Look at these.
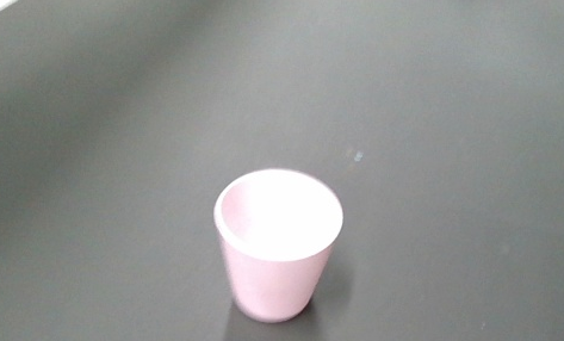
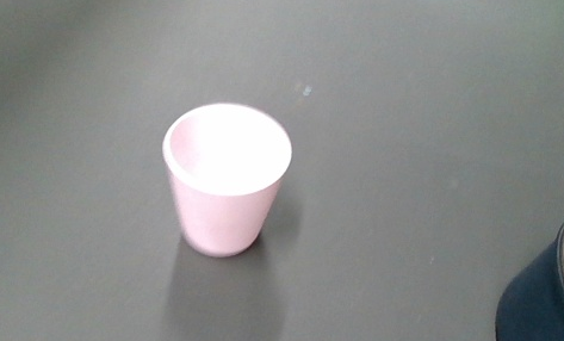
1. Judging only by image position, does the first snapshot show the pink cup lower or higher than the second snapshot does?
Lower.
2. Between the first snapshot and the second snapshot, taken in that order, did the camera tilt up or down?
Down.
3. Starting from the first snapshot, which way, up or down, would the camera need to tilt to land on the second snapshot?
Down.
